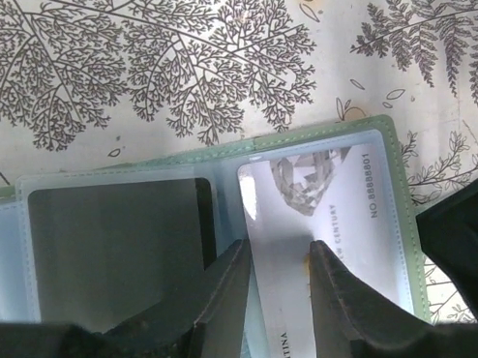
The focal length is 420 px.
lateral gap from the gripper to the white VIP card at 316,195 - Right 1.3 cm
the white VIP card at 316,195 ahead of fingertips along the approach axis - 1.7 cm
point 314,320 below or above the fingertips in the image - Below
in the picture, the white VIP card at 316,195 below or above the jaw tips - Above
